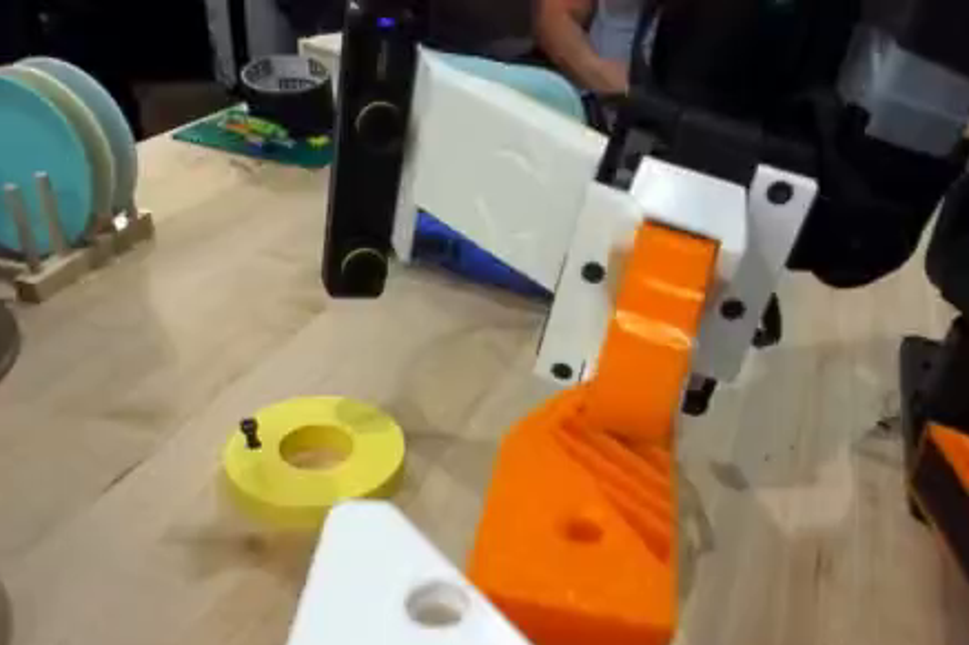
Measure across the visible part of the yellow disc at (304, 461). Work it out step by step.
Physical size ≈ 8.9 cm
Endpoints: (231, 495), (393, 422)
Size in the image = √((393 − 231)² + (495 − 422)²) = 178 px
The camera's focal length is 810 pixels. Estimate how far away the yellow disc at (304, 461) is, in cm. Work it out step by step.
Distance from the camera = focal length × physical size ÷ size in the image = 810 × 8.9 ÷ 178 = 40.5 cm
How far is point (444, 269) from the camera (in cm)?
61.9
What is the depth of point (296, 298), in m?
0.561
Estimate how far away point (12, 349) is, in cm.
47.6
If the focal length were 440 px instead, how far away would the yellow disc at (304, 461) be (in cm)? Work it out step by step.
Distance from the camera = focal length × physical size ÷ size in the image = 440 × 8.9 ÷ 178 = 22.0 cm
